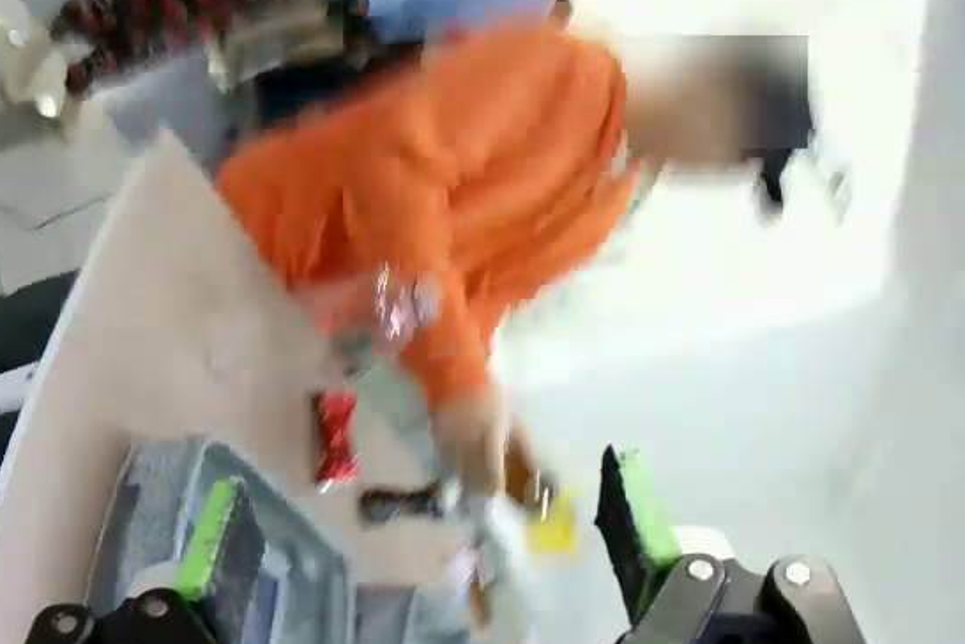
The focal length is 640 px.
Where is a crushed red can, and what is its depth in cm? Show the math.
Position in the image: (334, 406)
Edges: (334, 390), (337, 485)
Size in the image = sqrt((337 - 334)**2 + (485 - 390)**2) = 95 px
Physical size ~ 12.0 cm
Distance from the camera = focal length * physical size / size in the image = 640 * 12.0 / 95 = 80.8 cm
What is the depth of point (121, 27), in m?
1.276
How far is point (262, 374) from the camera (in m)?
0.704
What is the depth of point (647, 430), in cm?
274.5
